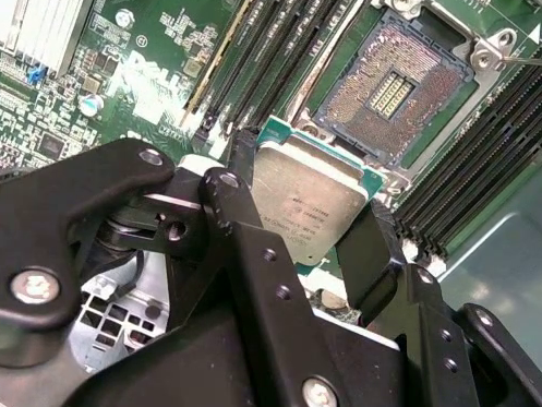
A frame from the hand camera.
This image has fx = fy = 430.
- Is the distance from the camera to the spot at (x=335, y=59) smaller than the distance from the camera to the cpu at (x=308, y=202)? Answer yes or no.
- no
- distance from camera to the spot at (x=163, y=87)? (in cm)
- 20.7 cm from the camera.
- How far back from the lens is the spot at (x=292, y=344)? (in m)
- I'd say 0.070 m.
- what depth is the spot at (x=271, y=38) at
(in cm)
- It's 19.2 cm away.
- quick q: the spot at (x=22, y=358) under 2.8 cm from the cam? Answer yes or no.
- no
